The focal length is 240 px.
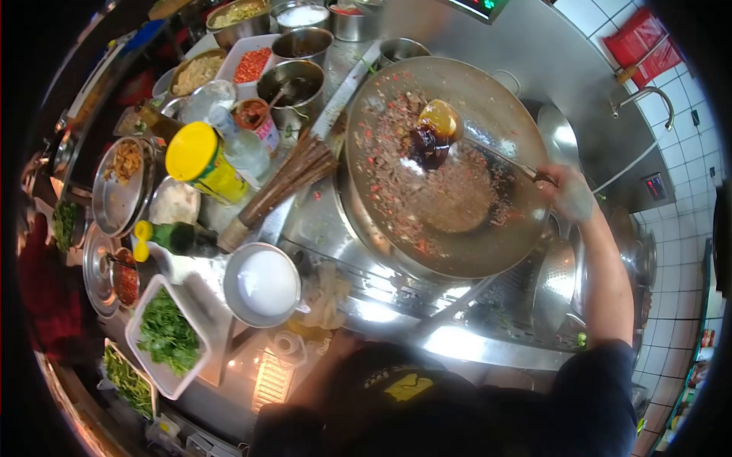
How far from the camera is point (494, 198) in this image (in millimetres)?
562

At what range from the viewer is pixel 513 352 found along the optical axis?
506 mm

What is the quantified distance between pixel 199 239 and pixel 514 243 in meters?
0.685

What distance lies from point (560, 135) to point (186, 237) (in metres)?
1.098

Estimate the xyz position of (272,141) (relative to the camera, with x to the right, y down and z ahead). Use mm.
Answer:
(-221, -209, 437)

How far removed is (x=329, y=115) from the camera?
0.516 meters

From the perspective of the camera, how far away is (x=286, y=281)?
1.437ft

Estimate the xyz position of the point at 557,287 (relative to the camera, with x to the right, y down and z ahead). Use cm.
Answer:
(61.7, 16.3, 61.2)

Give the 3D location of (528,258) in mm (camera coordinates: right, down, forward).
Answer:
(474, 59, 618)

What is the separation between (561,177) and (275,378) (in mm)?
1570

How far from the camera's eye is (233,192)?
16.88 inches

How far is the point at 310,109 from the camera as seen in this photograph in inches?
17.20

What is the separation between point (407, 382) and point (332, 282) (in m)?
0.229

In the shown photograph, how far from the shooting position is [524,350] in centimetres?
50.8

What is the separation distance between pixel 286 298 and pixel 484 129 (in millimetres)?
636

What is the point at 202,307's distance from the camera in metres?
0.421

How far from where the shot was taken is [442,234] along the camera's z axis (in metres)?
0.510

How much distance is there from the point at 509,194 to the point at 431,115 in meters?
0.293
